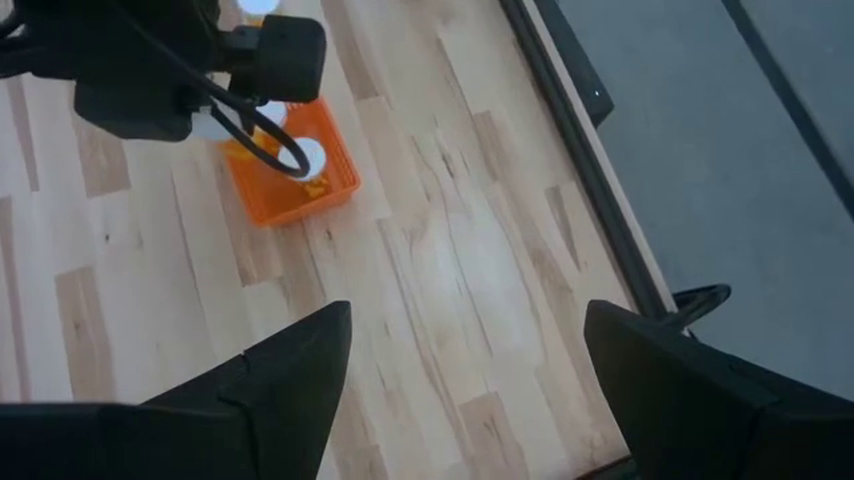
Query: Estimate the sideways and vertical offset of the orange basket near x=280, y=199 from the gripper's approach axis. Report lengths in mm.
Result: Move the gripper 173 millimeters to the left and 67 millimeters down.
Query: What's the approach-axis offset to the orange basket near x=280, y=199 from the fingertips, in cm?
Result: Still 36.9 centimeters.
